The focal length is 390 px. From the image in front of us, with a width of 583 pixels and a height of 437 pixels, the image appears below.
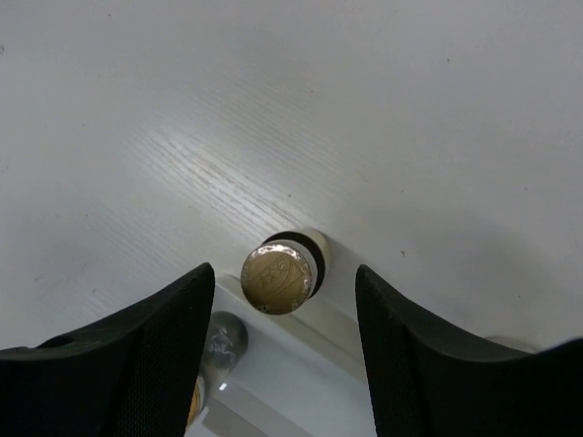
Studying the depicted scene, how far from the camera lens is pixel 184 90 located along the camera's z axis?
12.21 inches

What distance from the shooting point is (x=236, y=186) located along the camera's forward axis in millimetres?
303

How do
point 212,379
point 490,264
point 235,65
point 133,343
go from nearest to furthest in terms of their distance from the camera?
1. point 133,343
2. point 212,379
3. point 490,264
4. point 235,65

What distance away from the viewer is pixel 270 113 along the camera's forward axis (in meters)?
0.303

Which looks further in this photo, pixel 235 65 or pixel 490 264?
pixel 235 65

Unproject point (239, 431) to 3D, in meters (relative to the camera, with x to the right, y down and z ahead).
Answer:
(-0.040, 0.162, 0.292)

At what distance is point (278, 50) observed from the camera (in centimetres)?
30.4

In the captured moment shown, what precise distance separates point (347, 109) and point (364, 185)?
2.36 inches

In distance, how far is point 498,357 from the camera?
6.3 centimetres

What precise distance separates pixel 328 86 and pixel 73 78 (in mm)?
210

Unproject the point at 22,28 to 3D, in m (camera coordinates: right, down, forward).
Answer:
(-0.225, -0.159, 0.326)

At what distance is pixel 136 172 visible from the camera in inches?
12.27

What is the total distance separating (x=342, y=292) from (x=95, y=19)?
0.981 feet

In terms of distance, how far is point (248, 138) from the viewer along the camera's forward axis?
0.304 meters

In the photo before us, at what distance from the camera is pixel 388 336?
0.090 m

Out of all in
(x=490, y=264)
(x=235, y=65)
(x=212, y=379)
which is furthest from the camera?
(x=235, y=65)

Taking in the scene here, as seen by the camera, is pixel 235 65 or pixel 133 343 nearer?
pixel 133 343

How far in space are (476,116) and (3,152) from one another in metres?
0.381

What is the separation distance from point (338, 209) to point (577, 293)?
18.4 centimetres

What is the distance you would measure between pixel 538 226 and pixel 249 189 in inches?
8.57

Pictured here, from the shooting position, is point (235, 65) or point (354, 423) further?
point (235, 65)

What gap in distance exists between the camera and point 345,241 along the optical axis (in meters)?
0.293

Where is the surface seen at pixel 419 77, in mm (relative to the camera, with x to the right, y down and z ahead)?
(98, -107, 292)
